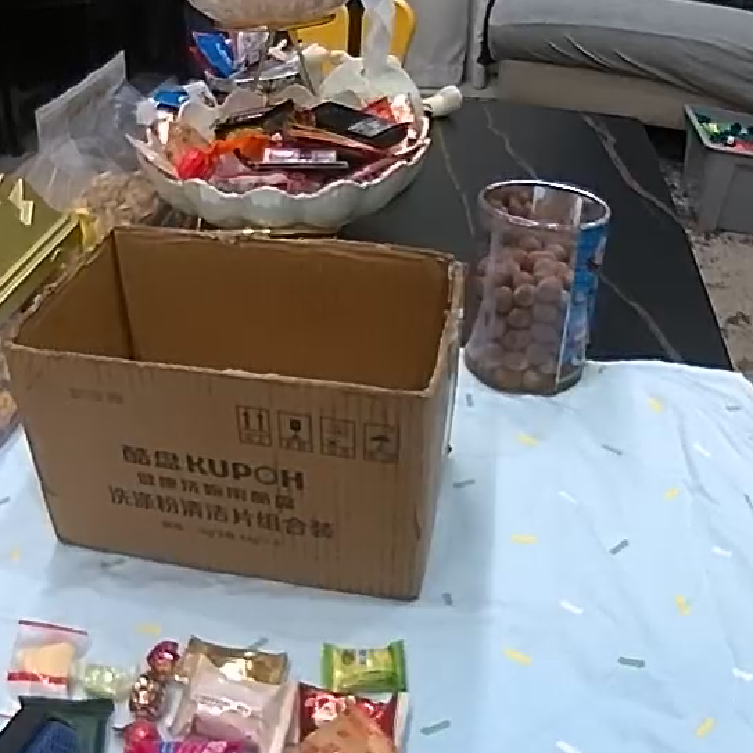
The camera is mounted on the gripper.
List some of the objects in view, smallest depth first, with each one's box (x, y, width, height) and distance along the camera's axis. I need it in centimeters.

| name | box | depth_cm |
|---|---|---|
| brown cardboard box | [10, 227, 452, 372] | 40.9 |
| green candy packet | [322, 641, 86, 55] | 44.3 |
| clear plastic jar | [465, 180, 145, 214] | 60.5 |

